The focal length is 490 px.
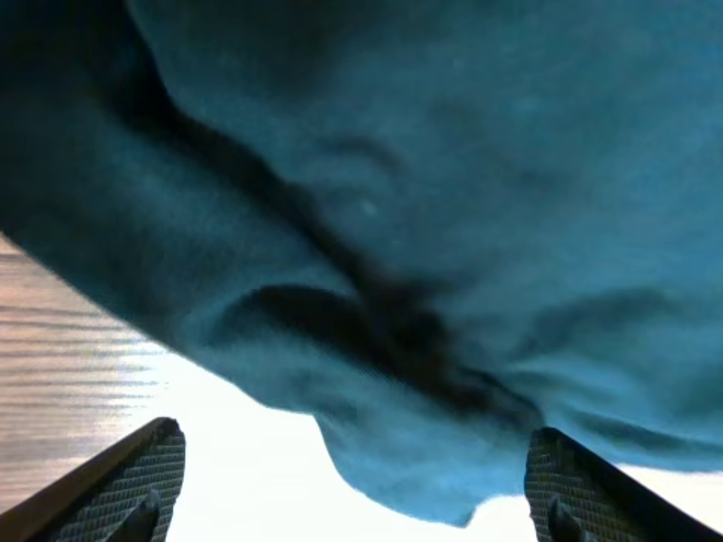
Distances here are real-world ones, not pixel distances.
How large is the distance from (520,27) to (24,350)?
0.423 feet

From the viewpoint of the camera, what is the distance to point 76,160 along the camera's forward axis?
0.268 ft

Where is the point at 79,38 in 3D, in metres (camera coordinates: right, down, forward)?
(-0.044, -0.036, 0.075)

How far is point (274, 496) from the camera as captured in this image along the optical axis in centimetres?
17.5

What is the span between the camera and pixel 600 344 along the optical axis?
13.6cm

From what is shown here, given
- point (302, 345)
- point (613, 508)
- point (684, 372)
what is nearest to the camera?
point (613, 508)

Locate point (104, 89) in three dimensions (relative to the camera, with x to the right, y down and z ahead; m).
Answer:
(-0.042, -0.029, 0.078)

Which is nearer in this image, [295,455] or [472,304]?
[472,304]

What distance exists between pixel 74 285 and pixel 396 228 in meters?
0.067

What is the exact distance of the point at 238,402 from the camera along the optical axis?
14.0 centimetres

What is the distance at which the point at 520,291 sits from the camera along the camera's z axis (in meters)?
0.124

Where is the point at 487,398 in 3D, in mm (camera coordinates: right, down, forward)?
(35, 35, 136)

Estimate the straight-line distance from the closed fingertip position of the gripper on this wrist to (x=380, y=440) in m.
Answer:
0.029

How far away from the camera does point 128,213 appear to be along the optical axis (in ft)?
0.284

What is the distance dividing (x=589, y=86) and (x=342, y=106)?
4.8cm

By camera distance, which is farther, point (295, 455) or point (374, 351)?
point (295, 455)

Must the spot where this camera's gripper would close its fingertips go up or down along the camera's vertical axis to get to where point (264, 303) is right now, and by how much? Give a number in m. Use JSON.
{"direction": "up", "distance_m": 0.027}

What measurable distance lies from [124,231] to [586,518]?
9.1 cm

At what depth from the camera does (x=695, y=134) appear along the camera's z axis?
0.342 ft

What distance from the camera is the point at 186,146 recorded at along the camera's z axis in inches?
3.46

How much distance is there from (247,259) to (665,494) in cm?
23.2

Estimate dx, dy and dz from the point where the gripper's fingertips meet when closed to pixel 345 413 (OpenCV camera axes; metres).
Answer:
(-0.002, 0.000, 0.022)

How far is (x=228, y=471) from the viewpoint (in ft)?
0.529

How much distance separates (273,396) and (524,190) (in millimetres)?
74

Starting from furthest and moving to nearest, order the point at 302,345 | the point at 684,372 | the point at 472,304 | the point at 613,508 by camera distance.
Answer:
the point at 684,372
the point at 472,304
the point at 302,345
the point at 613,508

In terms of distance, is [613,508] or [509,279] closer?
[613,508]

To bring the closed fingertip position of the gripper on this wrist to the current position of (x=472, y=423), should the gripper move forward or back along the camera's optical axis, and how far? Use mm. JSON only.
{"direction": "forward", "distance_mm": 29}
